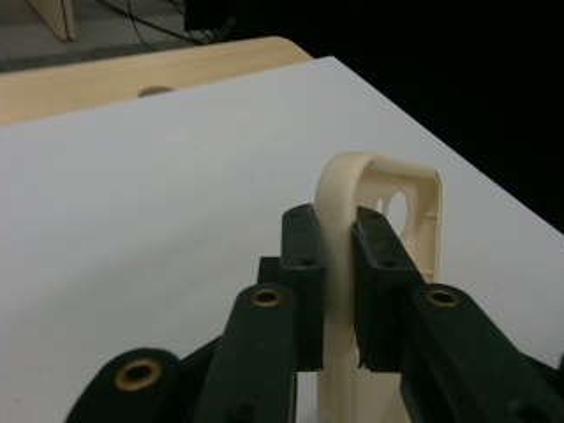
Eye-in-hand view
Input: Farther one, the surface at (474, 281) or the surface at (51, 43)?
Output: surface at (51, 43)
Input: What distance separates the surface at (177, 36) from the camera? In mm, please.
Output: 1694
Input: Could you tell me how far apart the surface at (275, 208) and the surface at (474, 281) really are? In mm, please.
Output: 180
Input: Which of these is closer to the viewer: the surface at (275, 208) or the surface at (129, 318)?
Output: surface at (129, 318)
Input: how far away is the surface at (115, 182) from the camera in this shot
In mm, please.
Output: 294
